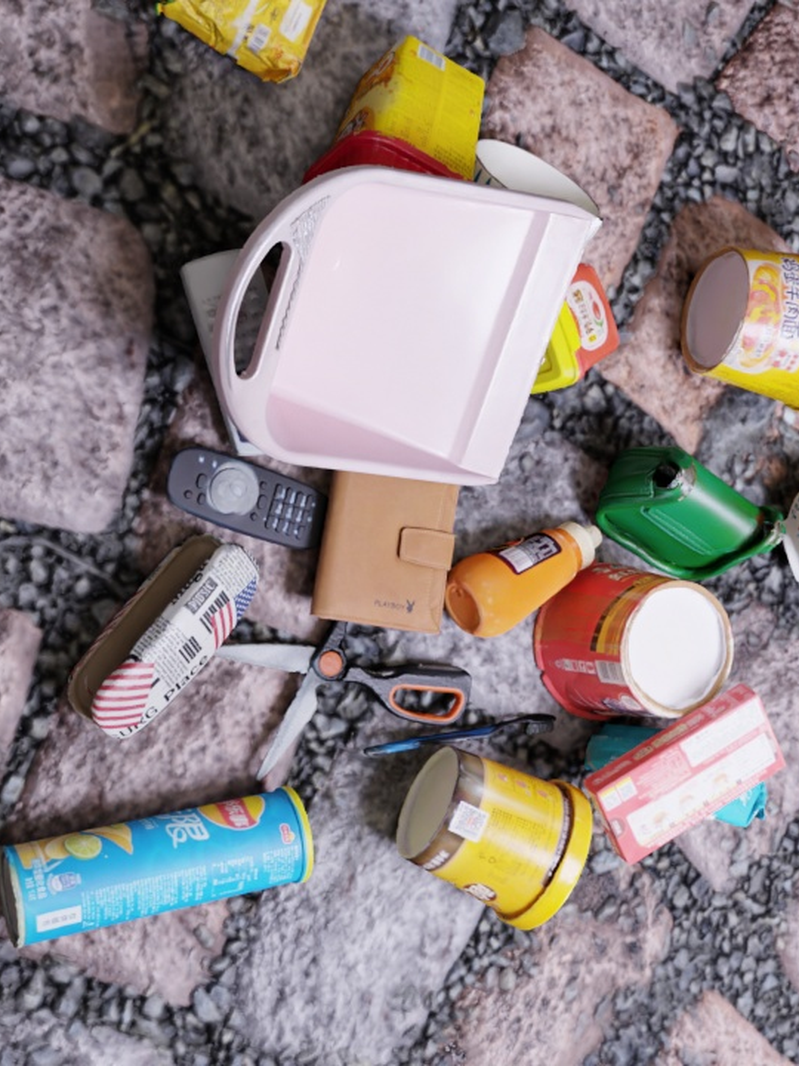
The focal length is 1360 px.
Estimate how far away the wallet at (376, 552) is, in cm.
103.1
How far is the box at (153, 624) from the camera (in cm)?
95.6
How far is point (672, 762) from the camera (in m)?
1.048
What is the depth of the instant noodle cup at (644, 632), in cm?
110.7
